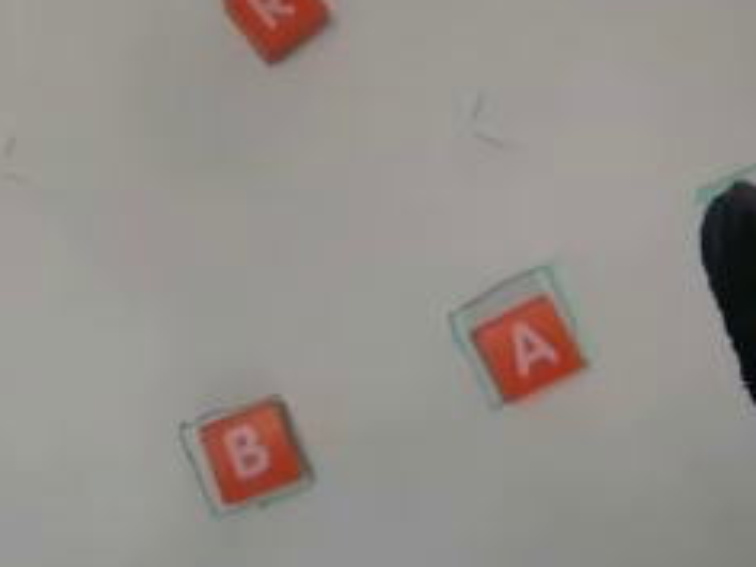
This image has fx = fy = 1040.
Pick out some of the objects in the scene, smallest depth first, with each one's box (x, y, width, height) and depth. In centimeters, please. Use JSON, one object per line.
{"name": "orange letter block", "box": [192, 397, 119, 116], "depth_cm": 37.2}
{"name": "orange letter block", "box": [471, 295, 115, 109], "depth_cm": 37.3}

